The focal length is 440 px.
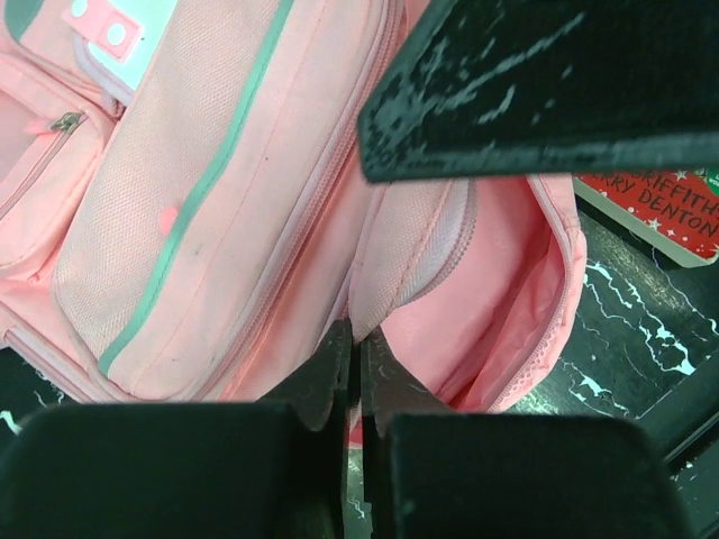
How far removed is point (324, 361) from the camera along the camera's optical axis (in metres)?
0.105

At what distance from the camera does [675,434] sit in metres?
0.320

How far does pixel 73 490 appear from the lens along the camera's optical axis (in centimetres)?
3.1

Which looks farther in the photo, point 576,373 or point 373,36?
point 576,373

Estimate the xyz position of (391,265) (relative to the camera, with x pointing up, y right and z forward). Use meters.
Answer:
(0.002, 0.009, 0.133)

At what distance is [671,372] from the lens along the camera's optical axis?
320mm

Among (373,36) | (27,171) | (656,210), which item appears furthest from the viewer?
(656,210)

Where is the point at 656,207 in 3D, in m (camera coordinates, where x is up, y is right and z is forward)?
(0.047, 0.210, 0.308)

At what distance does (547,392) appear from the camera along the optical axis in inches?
12.83

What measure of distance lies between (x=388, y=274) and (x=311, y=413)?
0.216 feet

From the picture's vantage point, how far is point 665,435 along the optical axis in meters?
0.321

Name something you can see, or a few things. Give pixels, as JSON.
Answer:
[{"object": "mint-trimmed pocket", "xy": [191, 191]}]

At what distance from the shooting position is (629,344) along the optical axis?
32.4 centimetres

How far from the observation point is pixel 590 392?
324 mm

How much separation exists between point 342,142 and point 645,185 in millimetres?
254

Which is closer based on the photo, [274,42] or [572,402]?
[274,42]

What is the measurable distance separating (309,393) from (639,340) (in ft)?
1.066

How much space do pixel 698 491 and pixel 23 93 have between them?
0.533 m
